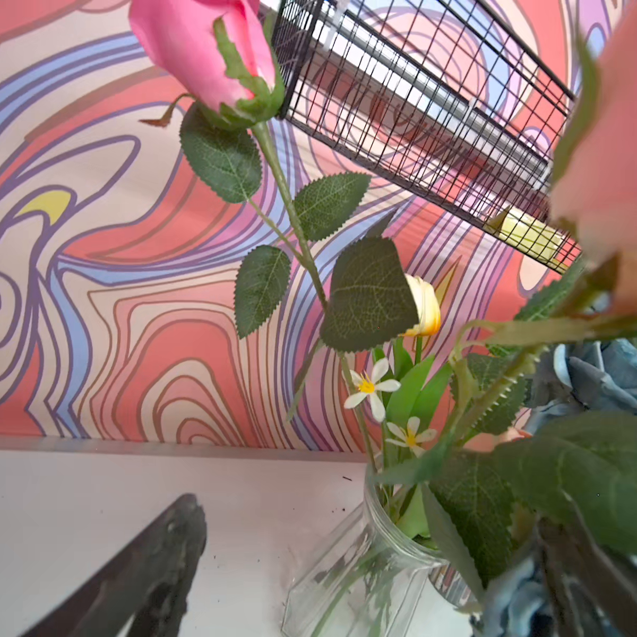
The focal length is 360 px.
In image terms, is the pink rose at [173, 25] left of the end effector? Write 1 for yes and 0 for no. 1
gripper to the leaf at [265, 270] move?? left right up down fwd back left by 54 mm; up by 20 mm; forward by 121 mm
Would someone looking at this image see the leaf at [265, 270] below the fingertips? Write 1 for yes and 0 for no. 0
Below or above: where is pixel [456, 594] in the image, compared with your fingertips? below
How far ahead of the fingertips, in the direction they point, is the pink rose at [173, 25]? 107 mm
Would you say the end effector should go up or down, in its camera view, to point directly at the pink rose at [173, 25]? up
